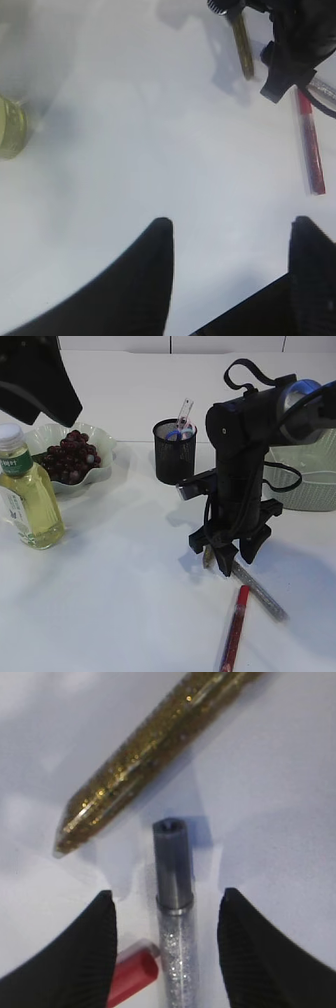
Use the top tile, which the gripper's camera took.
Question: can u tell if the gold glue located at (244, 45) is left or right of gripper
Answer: Right.

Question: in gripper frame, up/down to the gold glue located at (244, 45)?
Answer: Up by 2.2 cm.

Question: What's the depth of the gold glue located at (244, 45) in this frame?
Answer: Roughly 44.1 cm.

